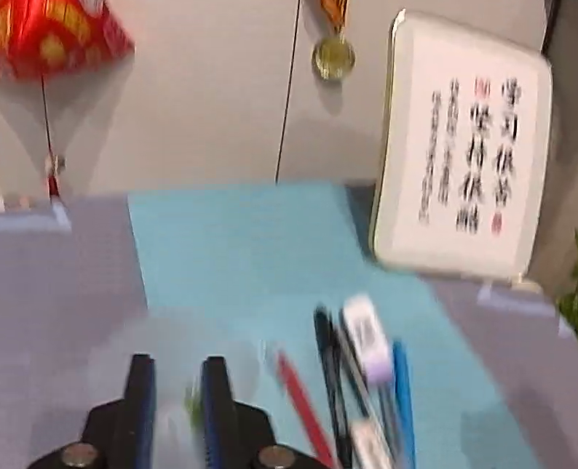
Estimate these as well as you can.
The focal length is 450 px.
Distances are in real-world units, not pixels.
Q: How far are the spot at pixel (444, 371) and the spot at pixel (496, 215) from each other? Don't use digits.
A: seven inches
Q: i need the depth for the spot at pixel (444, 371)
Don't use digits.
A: thirteen inches
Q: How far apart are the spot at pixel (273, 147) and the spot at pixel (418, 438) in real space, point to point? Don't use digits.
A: twenty-one inches
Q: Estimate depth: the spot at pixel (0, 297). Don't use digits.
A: twelve inches
